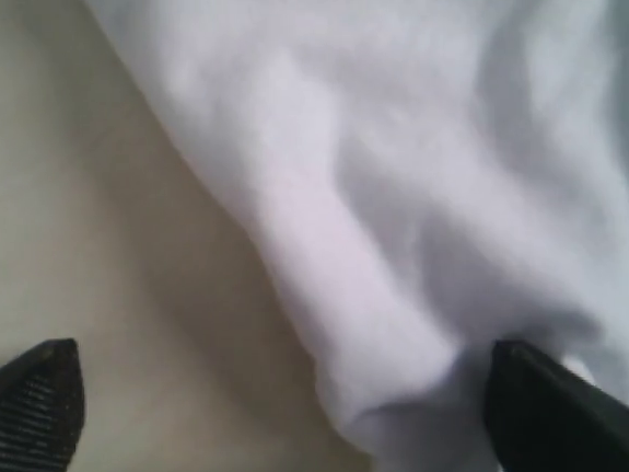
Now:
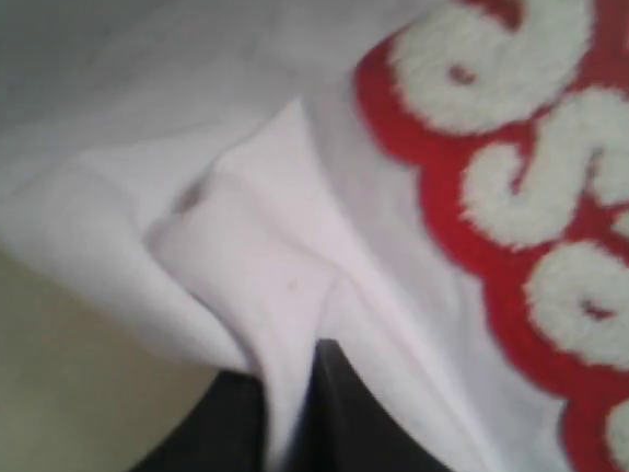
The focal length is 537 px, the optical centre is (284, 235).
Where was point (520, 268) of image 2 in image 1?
out of view
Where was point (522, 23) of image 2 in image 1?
out of view
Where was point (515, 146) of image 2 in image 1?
out of view
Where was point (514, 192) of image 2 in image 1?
out of view
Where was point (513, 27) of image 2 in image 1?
out of view
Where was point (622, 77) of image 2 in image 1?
out of view
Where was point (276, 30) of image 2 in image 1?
out of view
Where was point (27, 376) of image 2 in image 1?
out of view
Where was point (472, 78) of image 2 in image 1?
out of view
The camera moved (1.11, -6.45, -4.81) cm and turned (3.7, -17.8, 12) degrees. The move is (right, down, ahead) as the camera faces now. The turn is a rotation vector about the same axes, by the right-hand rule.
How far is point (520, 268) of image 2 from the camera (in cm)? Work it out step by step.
Same point in image 1: out of view, so can't triangulate
Estimated depth: about 13.5 cm
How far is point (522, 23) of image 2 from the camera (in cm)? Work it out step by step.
Same point in image 1: out of view, so can't triangulate
Estimated depth: about 13.1 cm
